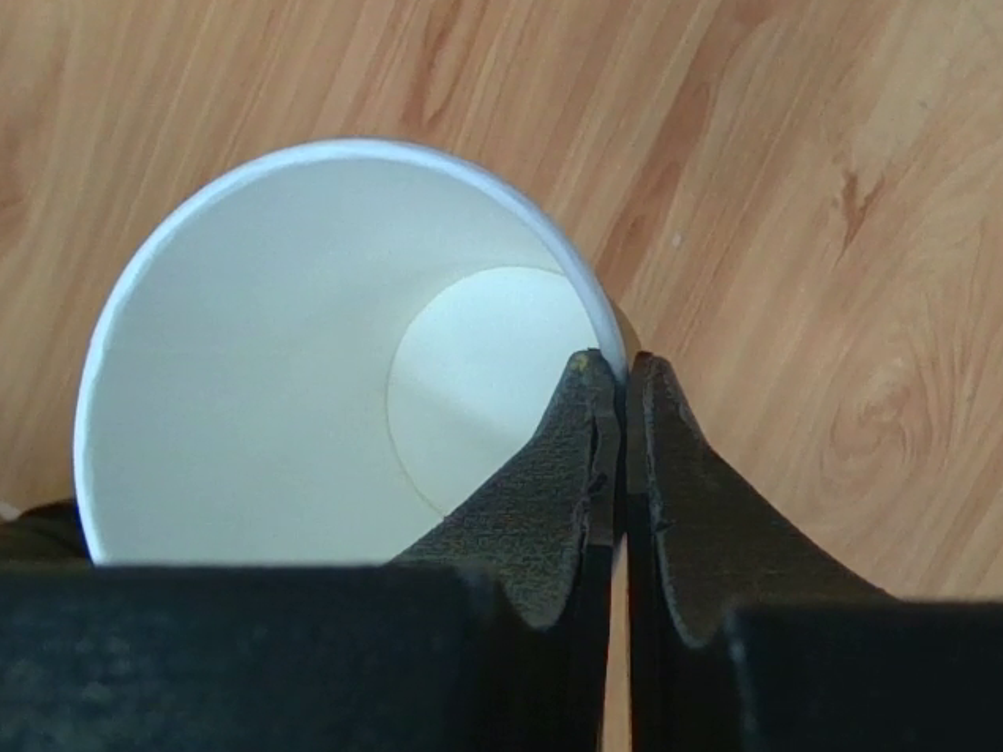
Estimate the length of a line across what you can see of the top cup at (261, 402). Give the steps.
Physical span: about 8.1 cm
Edge pixels: (88, 540), (522, 195)
Span in the image = sqrt((522 - 88)^2 + (540 - 195)^2) = 554 px
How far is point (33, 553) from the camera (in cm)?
35.4
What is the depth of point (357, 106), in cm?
38.9
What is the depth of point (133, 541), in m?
0.15
